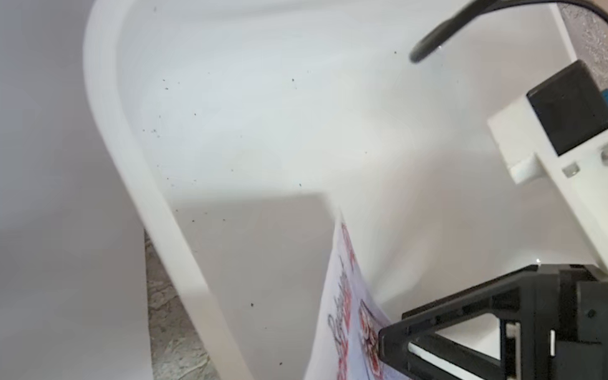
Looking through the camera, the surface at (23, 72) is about 195mm away.
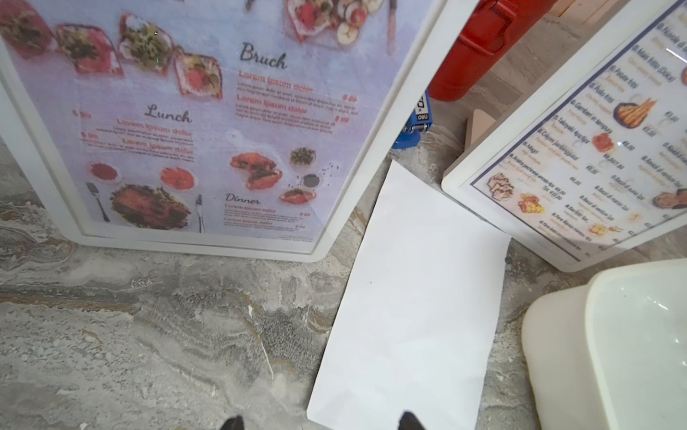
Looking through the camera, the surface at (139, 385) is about 179mm away.
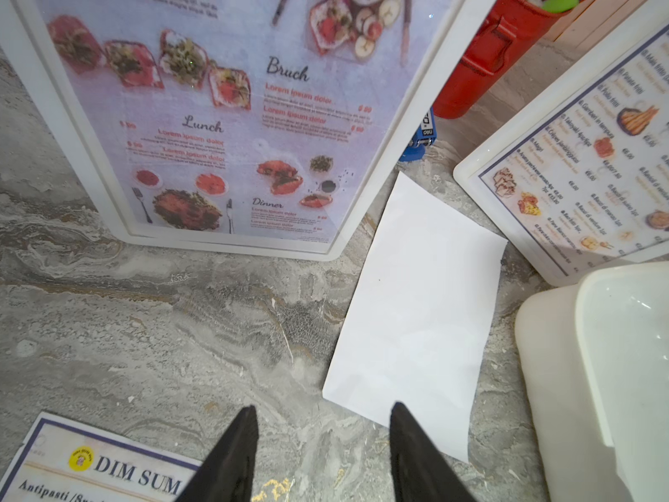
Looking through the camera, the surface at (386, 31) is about 105mm away.
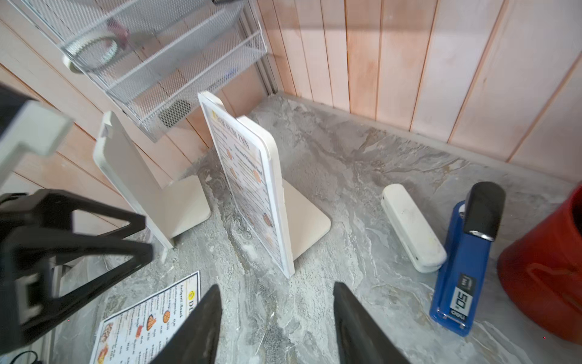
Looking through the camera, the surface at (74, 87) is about 406mm away.
